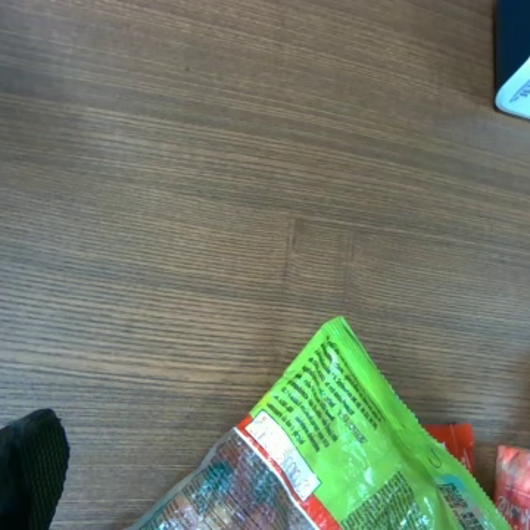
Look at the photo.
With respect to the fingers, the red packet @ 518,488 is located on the right.
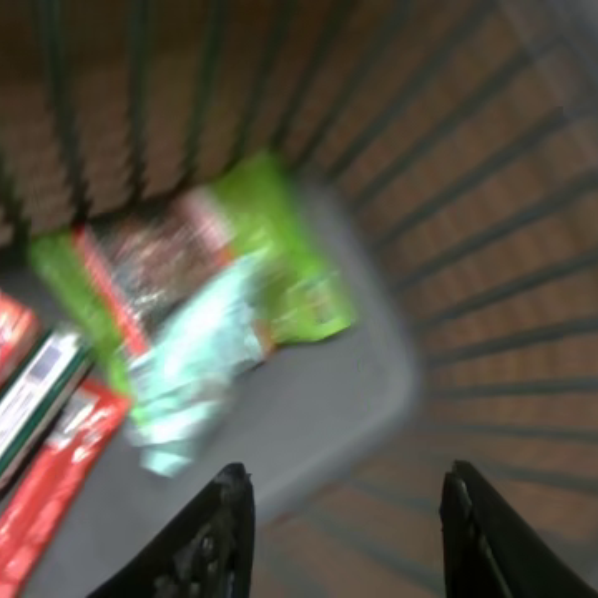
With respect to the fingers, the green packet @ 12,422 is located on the left.
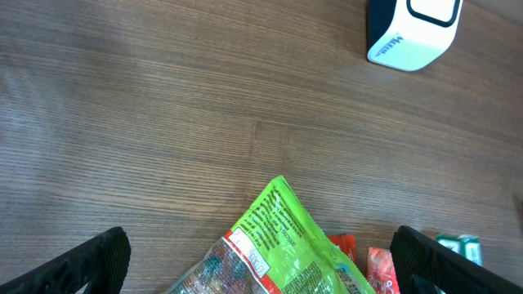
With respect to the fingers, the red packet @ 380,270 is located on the right.
